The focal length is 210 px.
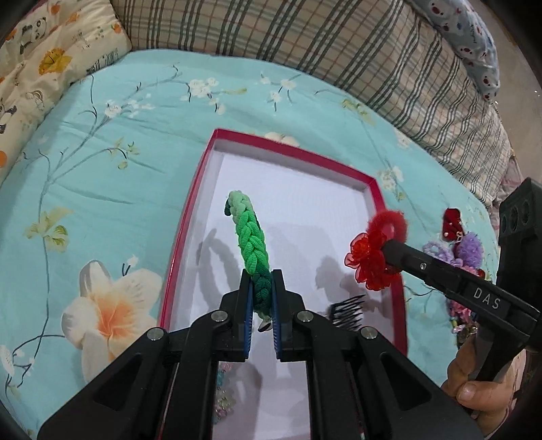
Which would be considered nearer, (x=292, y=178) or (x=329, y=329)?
(x=329, y=329)

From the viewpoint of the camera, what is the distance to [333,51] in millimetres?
267

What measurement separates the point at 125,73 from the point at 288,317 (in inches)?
15.53

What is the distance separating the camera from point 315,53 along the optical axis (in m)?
0.277

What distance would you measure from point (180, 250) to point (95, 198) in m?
0.112

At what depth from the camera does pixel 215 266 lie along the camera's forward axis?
0.161 meters

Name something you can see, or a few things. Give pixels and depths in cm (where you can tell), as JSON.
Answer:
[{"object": "red tie", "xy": [374, 250]}, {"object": "black hair comb", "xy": [347, 310], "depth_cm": 15.7}, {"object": "plaid pillow", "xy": [305, 41]}, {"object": "turquoise floral bedsheet", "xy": [136, 190], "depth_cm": 17.3}, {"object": "red-rimmed box", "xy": [190, 217]}, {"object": "braided green hair tie", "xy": [249, 237]}]

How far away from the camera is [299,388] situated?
12.8 cm

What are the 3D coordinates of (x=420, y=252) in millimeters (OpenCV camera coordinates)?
(119, 23, 122)

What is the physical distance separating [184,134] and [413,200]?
378 millimetres

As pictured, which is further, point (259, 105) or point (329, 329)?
point (259, 105)

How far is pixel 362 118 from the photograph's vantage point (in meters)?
0.310

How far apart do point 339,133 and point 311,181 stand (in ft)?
0.384

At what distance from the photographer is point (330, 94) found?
302mm

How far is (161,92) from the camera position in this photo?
227 mm

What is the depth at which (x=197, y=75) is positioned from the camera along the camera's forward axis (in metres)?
0.254

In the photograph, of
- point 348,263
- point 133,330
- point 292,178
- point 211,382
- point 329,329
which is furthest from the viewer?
point 292,178

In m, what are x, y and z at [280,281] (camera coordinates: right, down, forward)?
(0.010, 0.030, 0.103)
